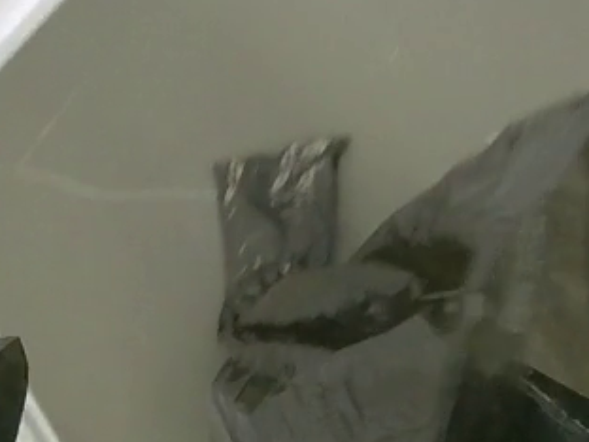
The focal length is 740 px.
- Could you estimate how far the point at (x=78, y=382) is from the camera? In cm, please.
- ~50.5 centimeters
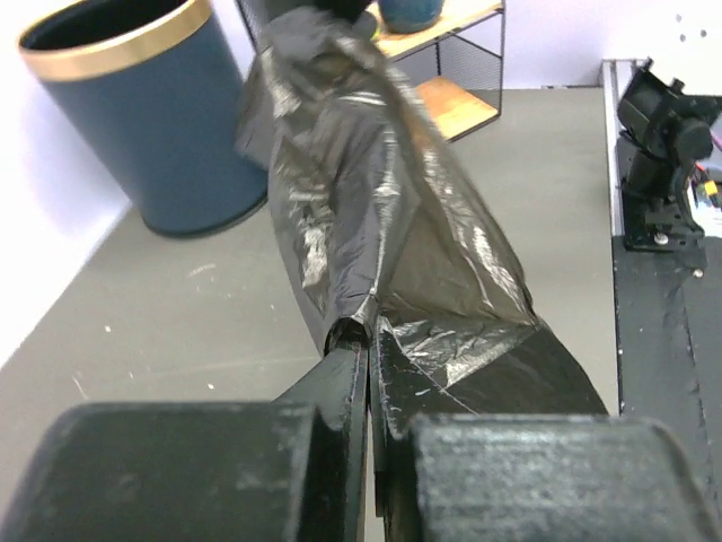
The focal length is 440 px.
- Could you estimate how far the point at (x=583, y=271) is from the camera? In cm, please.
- ~48.5 centimeters
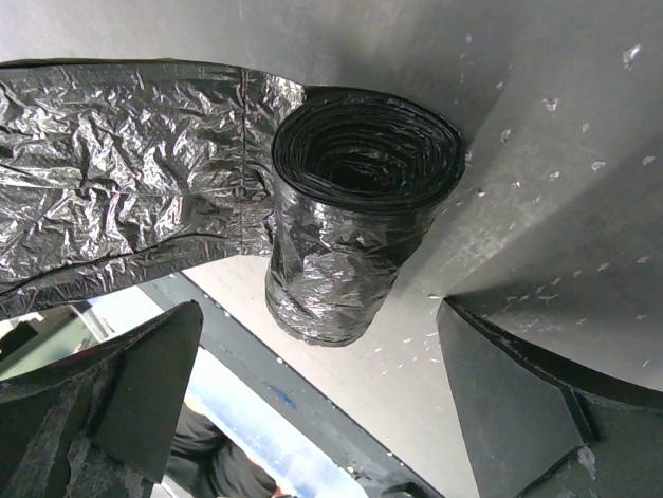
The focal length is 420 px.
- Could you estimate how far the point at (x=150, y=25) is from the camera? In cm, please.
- ~15.2 centimeters
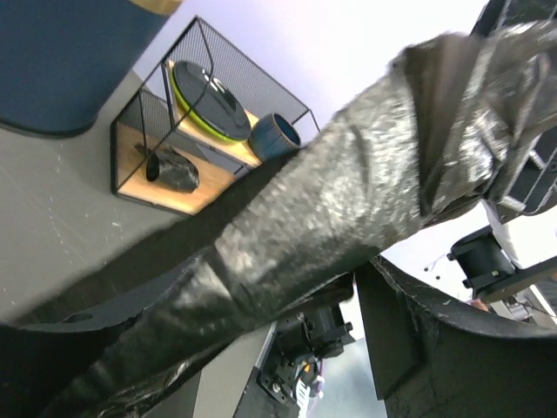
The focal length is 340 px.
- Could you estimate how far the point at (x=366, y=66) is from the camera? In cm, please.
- ~69.3 centimeters
